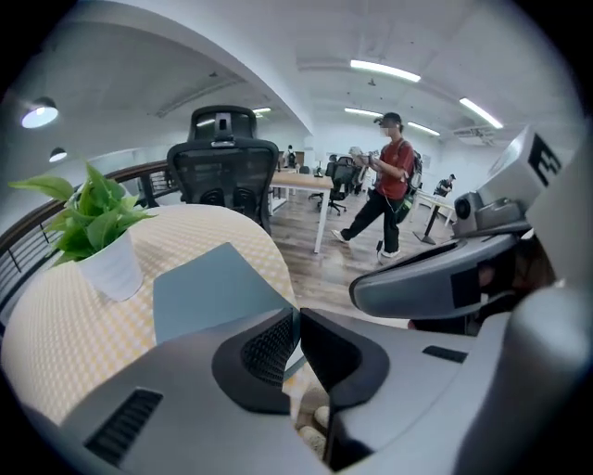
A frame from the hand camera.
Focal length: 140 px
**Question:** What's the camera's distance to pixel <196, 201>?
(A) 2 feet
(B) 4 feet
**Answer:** (A)

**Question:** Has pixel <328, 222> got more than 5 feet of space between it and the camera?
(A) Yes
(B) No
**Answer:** (A)

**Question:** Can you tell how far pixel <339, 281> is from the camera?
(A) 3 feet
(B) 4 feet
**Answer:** (B)

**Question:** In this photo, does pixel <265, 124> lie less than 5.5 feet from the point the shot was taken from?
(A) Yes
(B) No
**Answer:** (B)

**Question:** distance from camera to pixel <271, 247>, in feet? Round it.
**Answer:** 1 foot.

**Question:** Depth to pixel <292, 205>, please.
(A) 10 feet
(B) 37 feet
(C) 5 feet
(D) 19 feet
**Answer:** (A)

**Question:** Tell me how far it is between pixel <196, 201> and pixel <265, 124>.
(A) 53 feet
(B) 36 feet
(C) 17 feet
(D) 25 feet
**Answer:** (C)

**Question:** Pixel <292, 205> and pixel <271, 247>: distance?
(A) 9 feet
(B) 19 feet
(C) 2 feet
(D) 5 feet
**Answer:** (A)

